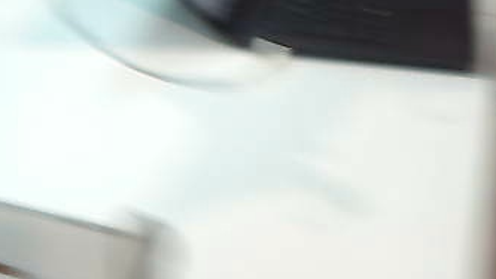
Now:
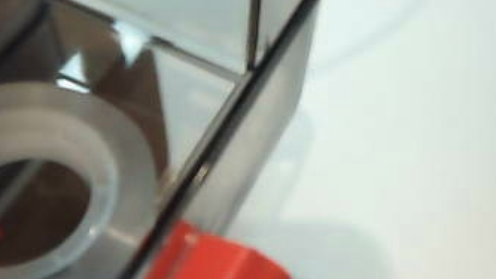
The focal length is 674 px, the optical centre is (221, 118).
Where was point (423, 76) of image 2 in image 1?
[263, 262]
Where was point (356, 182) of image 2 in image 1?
out of view
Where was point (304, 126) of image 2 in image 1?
out of view
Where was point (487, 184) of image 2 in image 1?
out of view
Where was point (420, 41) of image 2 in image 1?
[256, 233]
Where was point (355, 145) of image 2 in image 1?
out of view
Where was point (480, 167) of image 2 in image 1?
out of view
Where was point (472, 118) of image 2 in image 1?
out of view
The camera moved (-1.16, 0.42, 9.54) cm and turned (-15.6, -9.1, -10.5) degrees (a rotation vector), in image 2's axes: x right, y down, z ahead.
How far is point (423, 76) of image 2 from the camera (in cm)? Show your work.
Match in image 1: (263, 262)
Lens distortion: small
Corrected for the turn = (263, 262) rotated by (15.6, 9.1, 10.5) degrees = (360, 93)
Parallax in x = 360 - 423 = -63 px
Pixels from centre = 360 - 221 = 139 px
Depth = (focal length × move right - pixels from centre × move ahead) / parallax = (674 × (-1.16) - 139 × 9.54) / (-63) = (-781.84 - 1326.06) / (-63) = -2107.9 / (-63) = 33.5 cm
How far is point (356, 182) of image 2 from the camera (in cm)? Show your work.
Match in image 1: out of view, so can't triangulate
Depth by eye ≈ 30.6 cm
